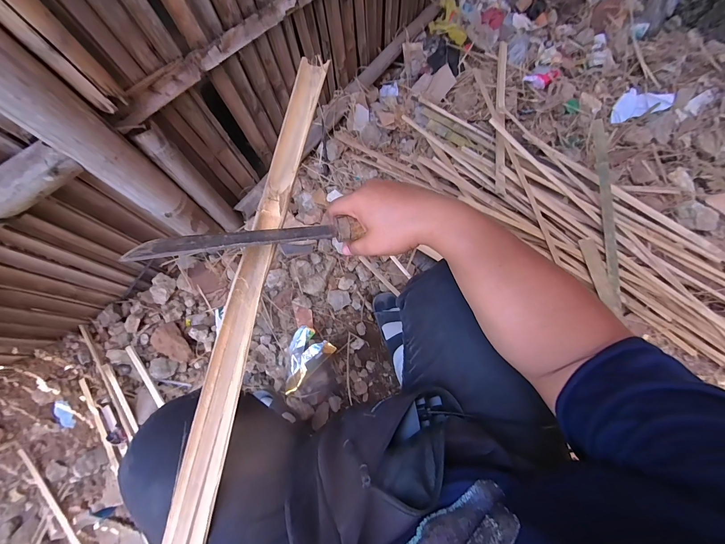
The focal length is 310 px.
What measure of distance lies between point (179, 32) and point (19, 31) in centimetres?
21.4

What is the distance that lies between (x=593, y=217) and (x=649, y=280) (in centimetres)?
19.5

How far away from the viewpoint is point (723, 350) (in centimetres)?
71.1

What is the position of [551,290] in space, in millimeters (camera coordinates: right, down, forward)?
(180, 18, 294)

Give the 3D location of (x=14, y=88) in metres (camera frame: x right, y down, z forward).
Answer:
(-0.400, -0.210, 0.354)

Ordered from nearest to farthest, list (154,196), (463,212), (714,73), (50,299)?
1. (463,212)
2. (154,196)
3. (50,299)
4. (714,73)

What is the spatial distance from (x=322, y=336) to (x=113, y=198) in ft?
1.682

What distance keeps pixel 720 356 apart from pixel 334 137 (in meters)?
1.089

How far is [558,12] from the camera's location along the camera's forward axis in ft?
3.231

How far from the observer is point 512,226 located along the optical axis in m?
0.751

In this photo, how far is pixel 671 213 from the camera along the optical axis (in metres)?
0.788

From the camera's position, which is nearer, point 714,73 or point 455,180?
point 455,180

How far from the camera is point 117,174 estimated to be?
19.49 inches

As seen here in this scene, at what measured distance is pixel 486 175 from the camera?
80.3 cm

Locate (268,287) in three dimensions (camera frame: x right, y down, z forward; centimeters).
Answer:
(-23.3, 3.9, 76.3)

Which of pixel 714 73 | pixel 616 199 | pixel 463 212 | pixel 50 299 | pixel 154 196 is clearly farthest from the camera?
pixel 714 73

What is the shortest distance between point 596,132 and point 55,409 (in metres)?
1.409

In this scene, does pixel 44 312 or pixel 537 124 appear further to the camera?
pixel 537 124

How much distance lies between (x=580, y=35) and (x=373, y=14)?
2.183ft

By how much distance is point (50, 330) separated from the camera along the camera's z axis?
2.166ft

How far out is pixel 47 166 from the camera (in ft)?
1.424

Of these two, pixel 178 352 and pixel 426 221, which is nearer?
pixel 426 221

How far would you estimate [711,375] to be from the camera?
28.93 inches
